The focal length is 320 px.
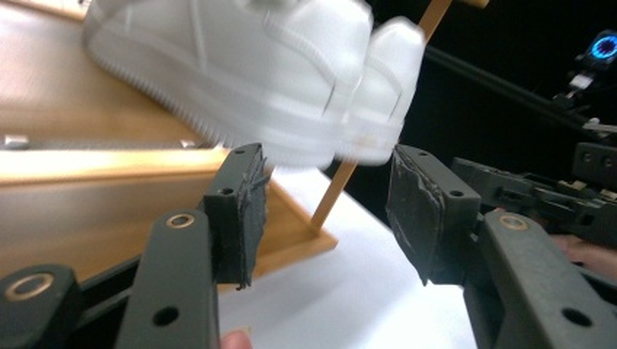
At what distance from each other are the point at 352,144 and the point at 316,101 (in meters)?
0.06

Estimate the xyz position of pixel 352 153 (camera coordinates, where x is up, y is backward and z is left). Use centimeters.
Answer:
(1.6, -24.1, -3.4)

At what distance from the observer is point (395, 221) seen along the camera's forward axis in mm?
106

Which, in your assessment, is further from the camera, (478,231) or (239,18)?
(239,18)

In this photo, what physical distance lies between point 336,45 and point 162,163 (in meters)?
0.38

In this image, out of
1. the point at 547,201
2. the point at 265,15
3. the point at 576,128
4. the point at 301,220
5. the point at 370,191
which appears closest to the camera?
the point at 265,15

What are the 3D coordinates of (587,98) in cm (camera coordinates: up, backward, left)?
(23.8, -97.2, -86.4)

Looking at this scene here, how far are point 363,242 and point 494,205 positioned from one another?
0.32 meters

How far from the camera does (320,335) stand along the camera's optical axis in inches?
13.35

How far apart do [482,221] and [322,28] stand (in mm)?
137

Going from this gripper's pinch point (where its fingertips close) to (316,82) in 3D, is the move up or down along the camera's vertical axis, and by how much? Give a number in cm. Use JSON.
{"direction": "up", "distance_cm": 4.8}

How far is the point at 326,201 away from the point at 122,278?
0.42 metres

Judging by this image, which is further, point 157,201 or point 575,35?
point 575,35

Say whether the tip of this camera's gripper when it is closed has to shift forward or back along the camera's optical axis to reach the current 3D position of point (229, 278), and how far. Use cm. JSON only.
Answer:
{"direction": "back", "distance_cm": 2.4}

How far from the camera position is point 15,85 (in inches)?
6.30

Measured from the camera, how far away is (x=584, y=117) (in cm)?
97.1

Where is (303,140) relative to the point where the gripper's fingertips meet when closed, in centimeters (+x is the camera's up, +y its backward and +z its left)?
(1.6, -8.3, 0.8)

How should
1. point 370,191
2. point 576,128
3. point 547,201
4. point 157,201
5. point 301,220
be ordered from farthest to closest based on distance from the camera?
point 370,191 > point 576,128 > point 301,220 > point 157,201 > point 547,201

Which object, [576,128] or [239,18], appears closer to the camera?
[239,18]

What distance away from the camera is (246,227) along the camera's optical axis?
8.3 cm

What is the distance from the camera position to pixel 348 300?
1.323 ft

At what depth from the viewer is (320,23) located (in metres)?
0.17

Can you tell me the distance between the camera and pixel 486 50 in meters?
1.11

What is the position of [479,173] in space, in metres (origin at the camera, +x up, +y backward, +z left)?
(0.001, -0.238, -0.129)

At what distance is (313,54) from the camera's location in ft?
0.56

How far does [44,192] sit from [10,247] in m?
0.08

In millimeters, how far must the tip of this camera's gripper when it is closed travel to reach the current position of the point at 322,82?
87
